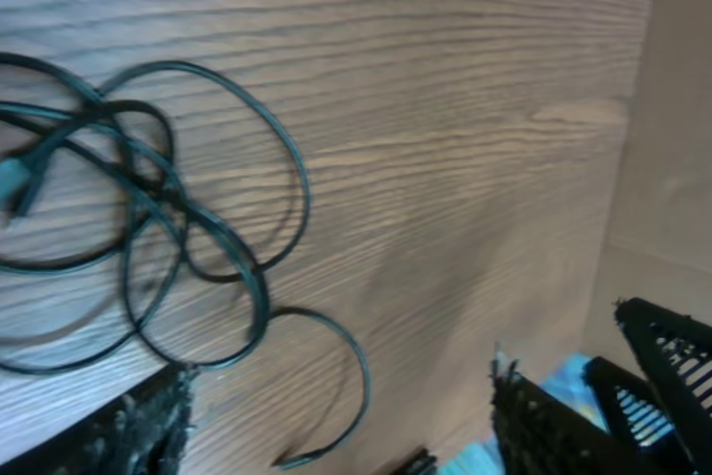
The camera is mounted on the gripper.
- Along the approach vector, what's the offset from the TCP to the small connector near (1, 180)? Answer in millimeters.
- I'd say 112 mm.
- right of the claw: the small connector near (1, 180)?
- no
